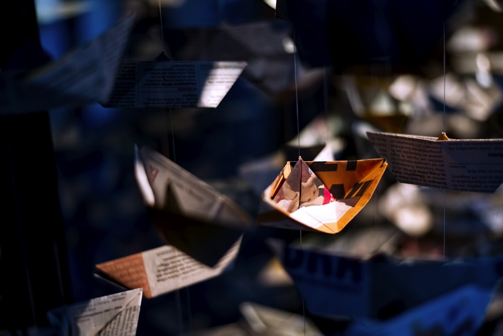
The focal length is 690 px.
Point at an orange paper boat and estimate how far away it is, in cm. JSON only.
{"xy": [319, 193], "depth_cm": 94.3}
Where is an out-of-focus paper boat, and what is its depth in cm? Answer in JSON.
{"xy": [162, 269], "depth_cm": 99.8}
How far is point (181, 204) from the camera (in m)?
0.971
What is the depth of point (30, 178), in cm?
100.8
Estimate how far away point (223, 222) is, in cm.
97.6
